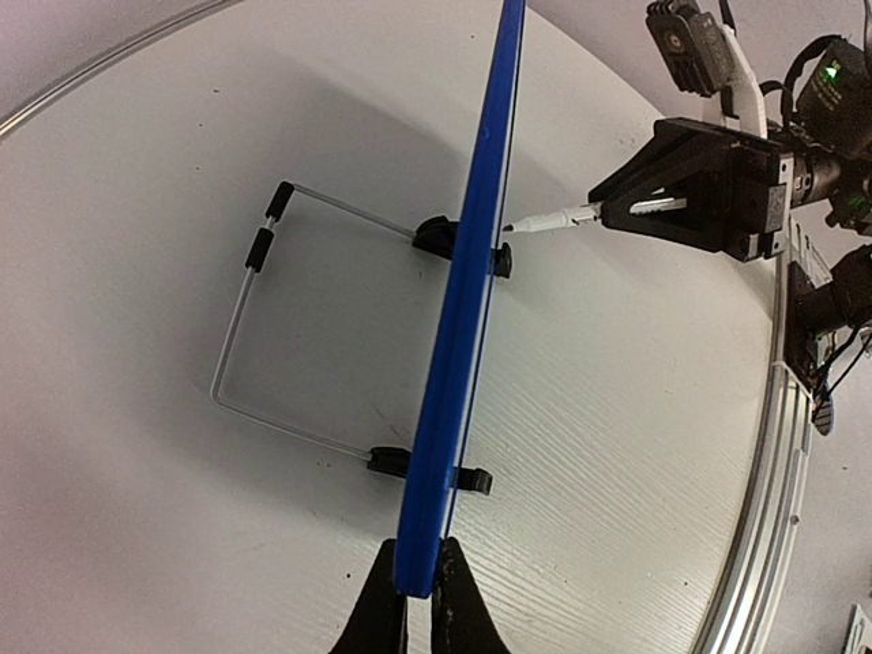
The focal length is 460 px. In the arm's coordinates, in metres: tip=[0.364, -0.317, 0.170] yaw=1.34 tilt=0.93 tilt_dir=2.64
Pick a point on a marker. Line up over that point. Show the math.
Marker: at (574, 217)
Going straight down, the gripper lands at: (324, 531)
Offset right in the image ≈ 0.099 m
Offset up in the image ≈ 0.152 m
Image right, in the arm's axes = (cos(yaw), sin(yaw)) = (cos(1.34), sin(1.34)) = (0.229, 0.973)
Image up, in the arm's axes = (-sin(yaw), cos(yaw)) = (-0.973, 0.229)
Move = offset right × image right + offset up × image up = 0.099 × (0.229, 0.973) + 0.152 × (-0.973, 0.229) = (-0.125, 0.131) m
Target = tip + move = (0.364, -0.317) + (-0.125, 0.131) = (0.239, -0.186) m
Distance to move = √((-0.125)² + 0.131²) = 0.181 m
Lined up already (within 0.02 m)? 0.181 ≥ 0.02, so no
